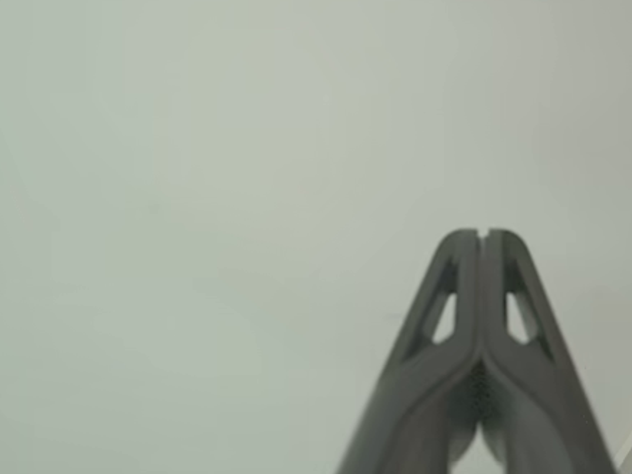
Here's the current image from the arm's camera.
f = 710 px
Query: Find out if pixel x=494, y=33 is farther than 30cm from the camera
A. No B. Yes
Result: B. Yes
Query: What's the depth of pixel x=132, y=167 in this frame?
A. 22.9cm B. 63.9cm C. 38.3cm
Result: B. 63.9cm
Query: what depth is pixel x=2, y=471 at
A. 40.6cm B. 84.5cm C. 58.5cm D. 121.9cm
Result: B. 84.5cm
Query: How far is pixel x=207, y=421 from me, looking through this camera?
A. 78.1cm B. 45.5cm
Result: A. 78.1cm
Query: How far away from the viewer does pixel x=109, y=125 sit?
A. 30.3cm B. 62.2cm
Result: B. 62.2cm
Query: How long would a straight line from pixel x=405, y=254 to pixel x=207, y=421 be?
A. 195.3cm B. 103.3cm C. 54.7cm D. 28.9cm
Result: D. 28.9cm
